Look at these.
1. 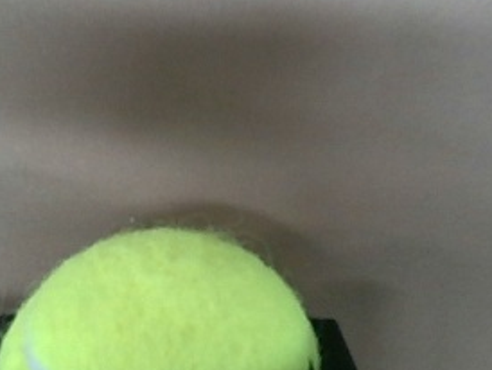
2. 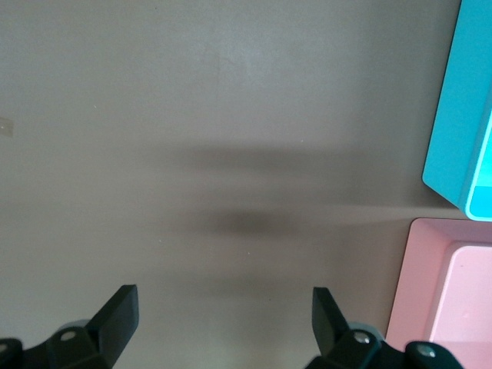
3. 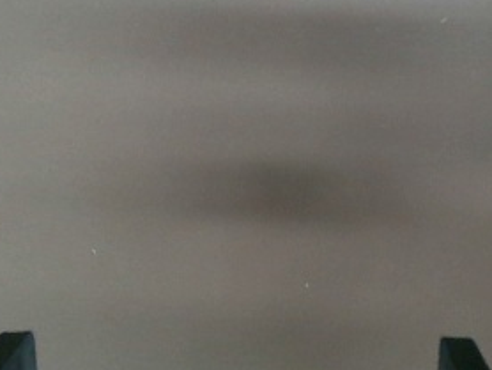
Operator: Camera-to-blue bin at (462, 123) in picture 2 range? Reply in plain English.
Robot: 311 mm or so.
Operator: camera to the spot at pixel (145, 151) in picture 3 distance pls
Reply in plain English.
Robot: It's 387 mm away.
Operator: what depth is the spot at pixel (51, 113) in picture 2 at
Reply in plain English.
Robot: 373 mm.
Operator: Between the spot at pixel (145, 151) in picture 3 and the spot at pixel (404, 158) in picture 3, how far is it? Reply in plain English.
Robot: I'd say 144 mm.
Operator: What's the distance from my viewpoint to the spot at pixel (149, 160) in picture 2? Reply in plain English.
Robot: That's 388 mm.
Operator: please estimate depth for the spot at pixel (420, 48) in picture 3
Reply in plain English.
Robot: It's 353 mm away.
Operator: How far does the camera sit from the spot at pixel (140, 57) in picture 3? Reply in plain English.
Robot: It's 366 mm away.
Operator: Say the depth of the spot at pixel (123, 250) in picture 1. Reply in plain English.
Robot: It's 152 mm away.
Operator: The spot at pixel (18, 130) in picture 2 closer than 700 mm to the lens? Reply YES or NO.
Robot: YES
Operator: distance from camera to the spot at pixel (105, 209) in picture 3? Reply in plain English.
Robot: Close to 403 mm.
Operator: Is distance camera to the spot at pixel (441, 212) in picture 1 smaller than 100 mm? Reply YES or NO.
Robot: NO
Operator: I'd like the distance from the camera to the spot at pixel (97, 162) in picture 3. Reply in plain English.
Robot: Roughly 392 mm from the viewpoint.
